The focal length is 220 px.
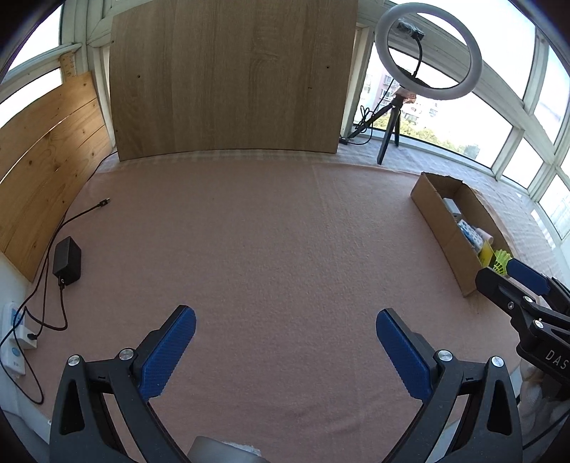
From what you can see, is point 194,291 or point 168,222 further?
point 168,222

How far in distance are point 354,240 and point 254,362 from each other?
0.728 ft

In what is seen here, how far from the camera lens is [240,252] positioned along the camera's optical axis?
289 millimetres

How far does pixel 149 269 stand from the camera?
0.839 feet

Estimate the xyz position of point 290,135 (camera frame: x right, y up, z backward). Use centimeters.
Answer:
(0.9, 24.1, -44.8)

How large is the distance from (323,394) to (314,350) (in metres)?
0.05

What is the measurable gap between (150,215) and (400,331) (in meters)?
0.37

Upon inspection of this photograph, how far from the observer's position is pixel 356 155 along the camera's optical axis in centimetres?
50.0

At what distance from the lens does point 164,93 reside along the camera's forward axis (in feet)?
1.10

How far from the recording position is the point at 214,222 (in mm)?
318

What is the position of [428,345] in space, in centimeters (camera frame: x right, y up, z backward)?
(5.9, -4.2, -6.9)

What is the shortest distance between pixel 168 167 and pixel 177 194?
10.7 cm

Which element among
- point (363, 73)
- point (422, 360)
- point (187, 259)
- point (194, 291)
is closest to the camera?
point (422, 360)

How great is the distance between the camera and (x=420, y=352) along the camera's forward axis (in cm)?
6.6

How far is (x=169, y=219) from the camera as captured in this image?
31.1cm

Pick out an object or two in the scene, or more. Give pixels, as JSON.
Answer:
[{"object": "black adapter", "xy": [67, 261]}]

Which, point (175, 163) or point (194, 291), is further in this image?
point (175, 163)

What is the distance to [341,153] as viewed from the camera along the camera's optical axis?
49.5cm
